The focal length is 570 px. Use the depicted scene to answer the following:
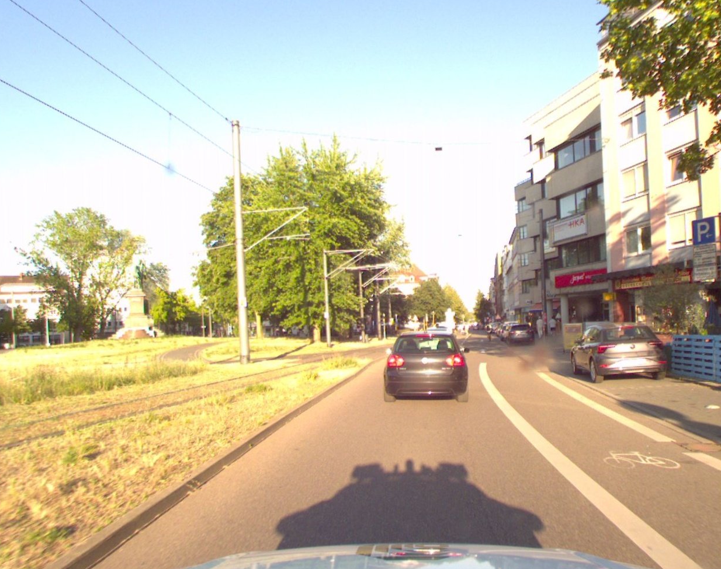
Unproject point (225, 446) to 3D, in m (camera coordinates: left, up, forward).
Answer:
(1.63, -1.96, 6.91)

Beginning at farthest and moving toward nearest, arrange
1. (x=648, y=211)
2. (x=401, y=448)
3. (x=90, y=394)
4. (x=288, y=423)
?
(x=648, y=211) → (x=90, y=394) → (x=288, y=423) → (x=401, y=448)

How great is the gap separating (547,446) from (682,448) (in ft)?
5.32

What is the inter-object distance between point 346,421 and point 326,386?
13.9 feet

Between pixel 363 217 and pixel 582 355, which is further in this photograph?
pixel 363 217

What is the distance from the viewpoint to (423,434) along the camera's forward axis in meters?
7.89

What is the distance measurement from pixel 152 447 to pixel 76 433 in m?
2.45

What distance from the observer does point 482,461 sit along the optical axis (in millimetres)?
6209

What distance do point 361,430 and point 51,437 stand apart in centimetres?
458

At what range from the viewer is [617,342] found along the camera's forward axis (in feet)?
41.8

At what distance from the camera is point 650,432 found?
300 inches

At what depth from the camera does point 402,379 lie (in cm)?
1061

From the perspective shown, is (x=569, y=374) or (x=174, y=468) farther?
(x=569, y=374)

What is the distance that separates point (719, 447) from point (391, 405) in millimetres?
5593

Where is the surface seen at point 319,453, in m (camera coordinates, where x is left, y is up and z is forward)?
(0.48, -2.07, 6.92)

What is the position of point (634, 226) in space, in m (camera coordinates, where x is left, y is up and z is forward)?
(-14.35, 2.95, 28.93)

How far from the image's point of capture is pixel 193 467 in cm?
591

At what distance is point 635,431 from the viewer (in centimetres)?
769

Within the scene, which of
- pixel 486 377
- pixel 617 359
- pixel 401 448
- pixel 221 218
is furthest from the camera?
pixel 221 218

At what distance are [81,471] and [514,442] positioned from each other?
5.10m

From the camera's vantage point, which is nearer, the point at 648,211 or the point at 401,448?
the point at 401,448

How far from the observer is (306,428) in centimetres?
846

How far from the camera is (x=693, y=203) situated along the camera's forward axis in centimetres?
2492
